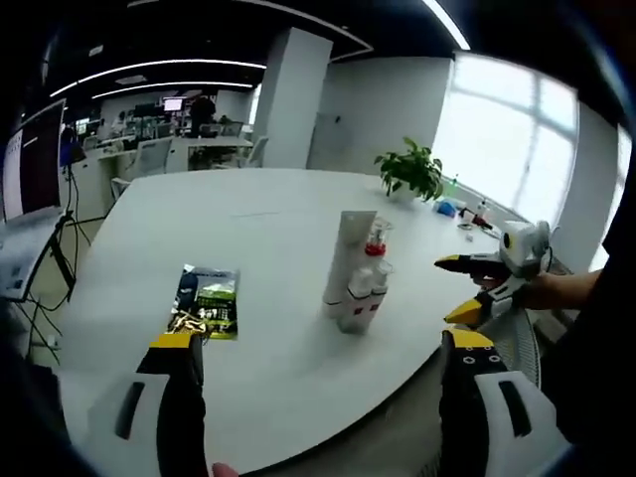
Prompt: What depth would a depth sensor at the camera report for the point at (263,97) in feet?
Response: 8.7

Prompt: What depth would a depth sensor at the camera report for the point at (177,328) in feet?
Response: 0.8

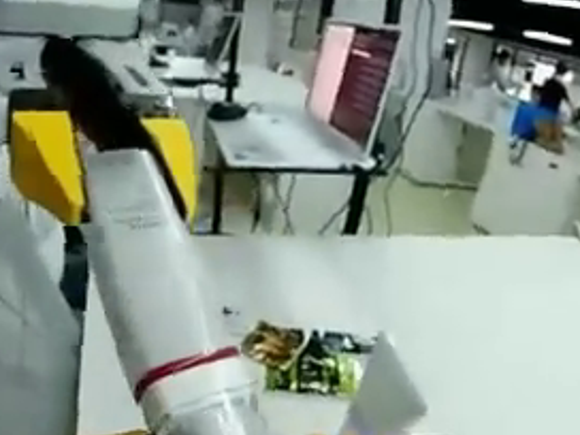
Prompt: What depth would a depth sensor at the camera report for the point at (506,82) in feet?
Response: 16.4

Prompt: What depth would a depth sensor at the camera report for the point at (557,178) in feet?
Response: 7.8

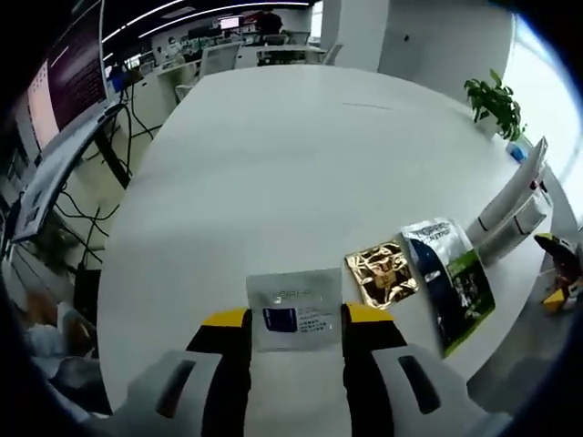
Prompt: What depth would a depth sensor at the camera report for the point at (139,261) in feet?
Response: 0.6

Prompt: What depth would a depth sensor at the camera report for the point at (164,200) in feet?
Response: 0.7

